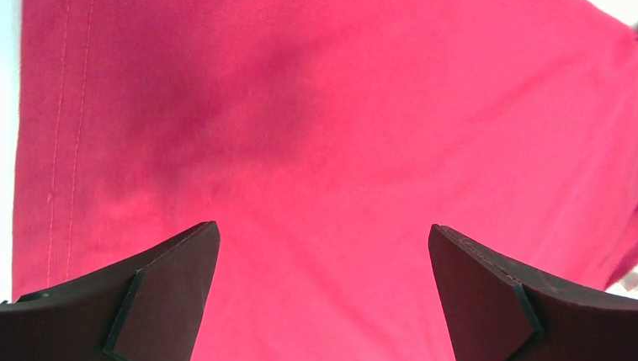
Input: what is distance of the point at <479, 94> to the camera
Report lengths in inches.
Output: ~9.3in
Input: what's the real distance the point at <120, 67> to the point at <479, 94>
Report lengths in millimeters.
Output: ~205mm
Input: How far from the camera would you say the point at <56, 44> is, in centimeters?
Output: ~13.7cm
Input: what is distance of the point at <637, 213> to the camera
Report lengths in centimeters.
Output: ~40.4cm
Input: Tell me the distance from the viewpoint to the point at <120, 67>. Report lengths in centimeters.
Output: ~14.8cm
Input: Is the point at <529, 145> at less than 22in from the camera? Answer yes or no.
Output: yes
